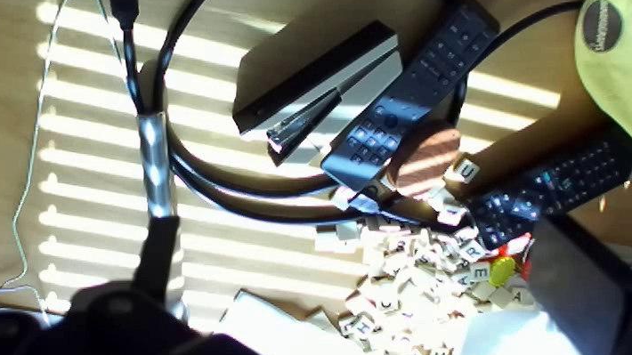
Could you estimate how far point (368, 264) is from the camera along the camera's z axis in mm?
621

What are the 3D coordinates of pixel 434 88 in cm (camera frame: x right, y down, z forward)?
(9.4, -7.2, 53.9)

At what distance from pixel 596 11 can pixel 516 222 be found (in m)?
0.189

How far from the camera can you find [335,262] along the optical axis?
0.615 m

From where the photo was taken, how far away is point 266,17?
0.503 m

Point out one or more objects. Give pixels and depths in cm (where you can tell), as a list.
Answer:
- thin string [27, 189]
- stapler [318, 91]: 50.1 cm
- remote [421, 91]: 53.6 cm

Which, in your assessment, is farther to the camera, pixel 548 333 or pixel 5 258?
pixel 548 333

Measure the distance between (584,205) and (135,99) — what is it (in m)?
0.435

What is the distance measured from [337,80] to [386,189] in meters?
0.126

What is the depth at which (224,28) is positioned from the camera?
0.499m

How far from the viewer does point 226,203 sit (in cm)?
55.9

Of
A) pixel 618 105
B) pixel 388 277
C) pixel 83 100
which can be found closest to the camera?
pixel 83 100

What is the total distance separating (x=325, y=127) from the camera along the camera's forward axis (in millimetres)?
520

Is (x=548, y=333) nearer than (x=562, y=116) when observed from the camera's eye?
No

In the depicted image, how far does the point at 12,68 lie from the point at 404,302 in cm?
41.2

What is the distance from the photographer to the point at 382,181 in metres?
0.576

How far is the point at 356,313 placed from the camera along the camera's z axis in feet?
2.094

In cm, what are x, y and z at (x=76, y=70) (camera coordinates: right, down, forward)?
(-18.4, -8.2, 48.2)
